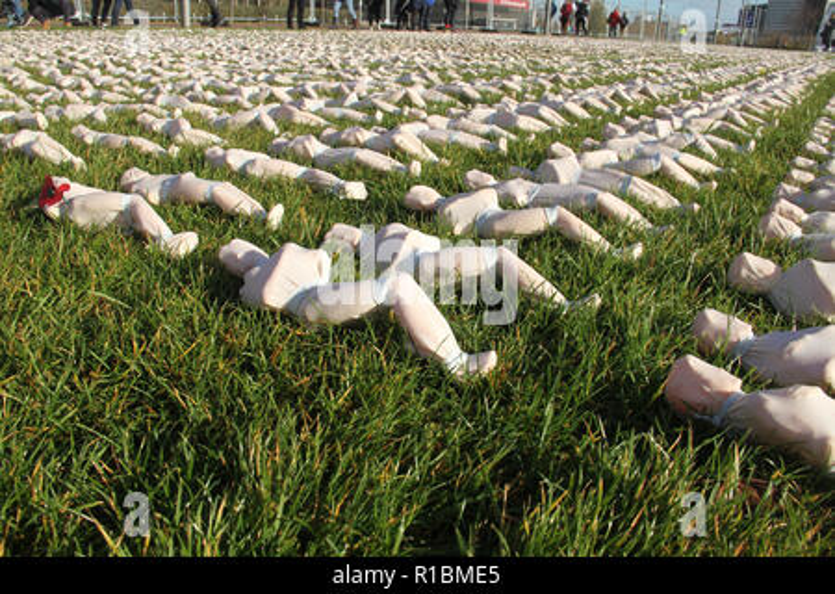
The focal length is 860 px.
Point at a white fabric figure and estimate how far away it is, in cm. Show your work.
Location: (448, 260)
Opposite edges: (327, 232), (598, 296)
Size in pixels = sqrt((598 - 327)^2 + (296 - 232)^2) = 278 px
Real size: about 28.0 cm
Depth = focal length * real size / size in pixels = 860 * 28.0 / 278 = 86.6 cm
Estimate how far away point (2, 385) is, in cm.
68.7
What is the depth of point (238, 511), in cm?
59.2
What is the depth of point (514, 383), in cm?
73.2
